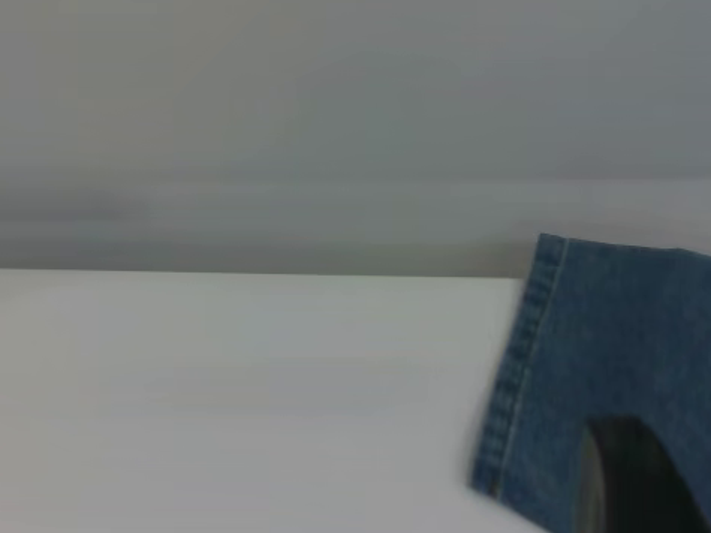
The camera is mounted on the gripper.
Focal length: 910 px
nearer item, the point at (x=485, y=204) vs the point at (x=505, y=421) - the point at (x=505, y=421)
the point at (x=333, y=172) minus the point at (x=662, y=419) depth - 7.8 centimeters
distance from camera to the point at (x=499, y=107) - 55.2 centimeters
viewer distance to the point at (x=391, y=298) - 56.9 centimeters
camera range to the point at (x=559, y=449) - 50.9 centimeters
